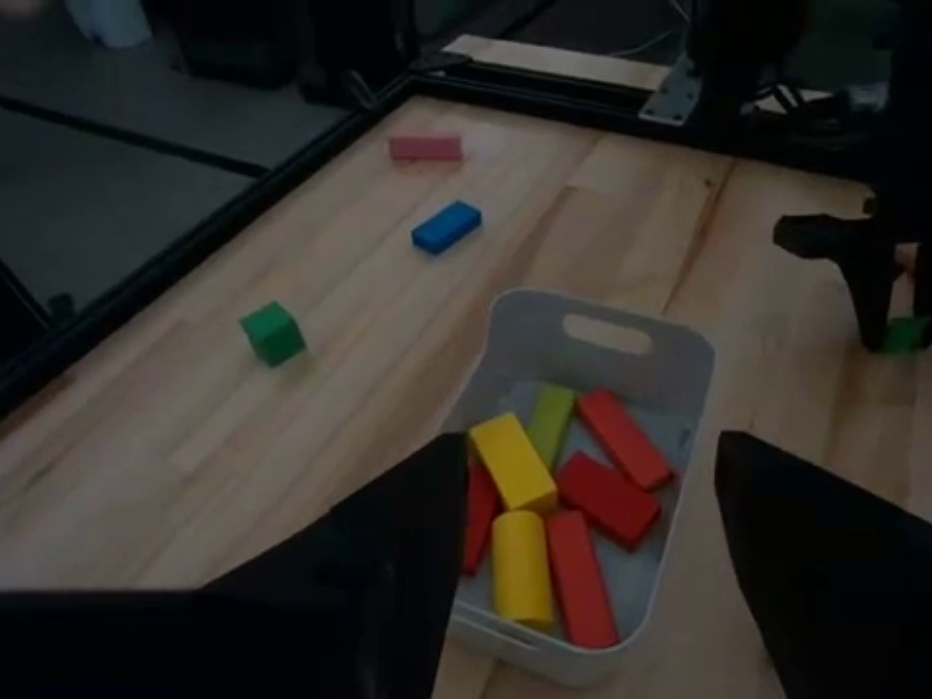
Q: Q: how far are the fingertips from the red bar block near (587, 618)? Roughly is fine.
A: Approximately 24 centimeters.
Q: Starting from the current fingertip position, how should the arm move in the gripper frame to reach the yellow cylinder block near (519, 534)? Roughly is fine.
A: 2 centimeters left / 15 centimeters down / 19 centimeters forward.
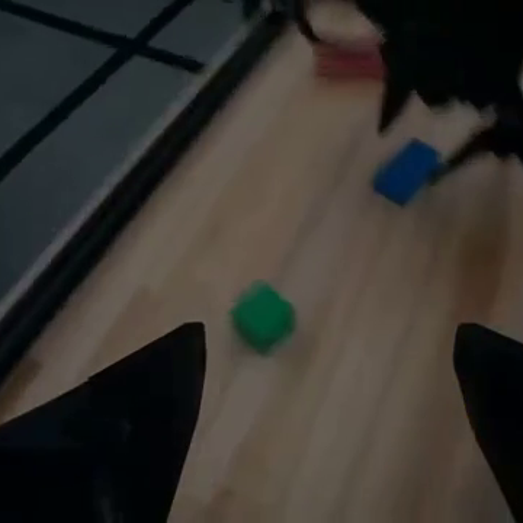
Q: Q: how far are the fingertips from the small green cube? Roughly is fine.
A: Approximately 19 centimeters.
